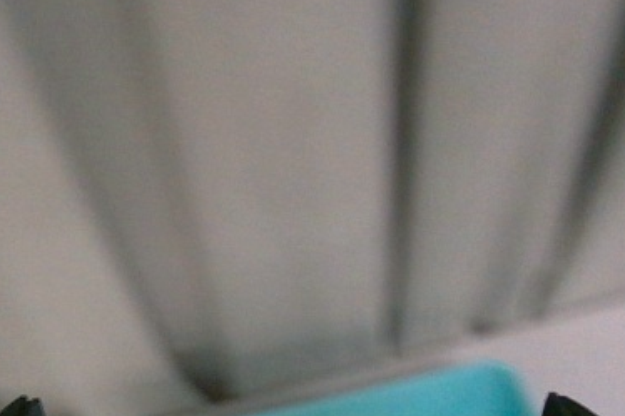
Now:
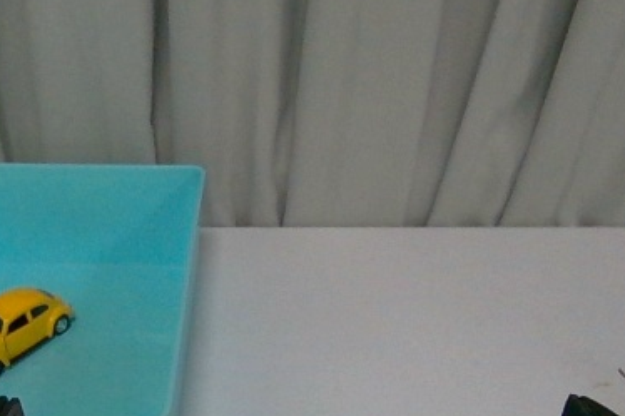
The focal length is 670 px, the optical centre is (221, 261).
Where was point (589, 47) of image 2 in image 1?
out of view
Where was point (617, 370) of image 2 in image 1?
out of view
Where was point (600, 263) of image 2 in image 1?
out of view
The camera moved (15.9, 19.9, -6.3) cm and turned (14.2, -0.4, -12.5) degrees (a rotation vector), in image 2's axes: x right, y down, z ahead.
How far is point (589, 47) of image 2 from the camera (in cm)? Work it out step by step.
Match in image 1: out of view, so can't triangulate
Depth by eye: about 56.8 cm
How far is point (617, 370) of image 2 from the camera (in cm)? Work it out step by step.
Match in image 1: out of view, so can't triangulate
Depth by eye: about 49.8 cm
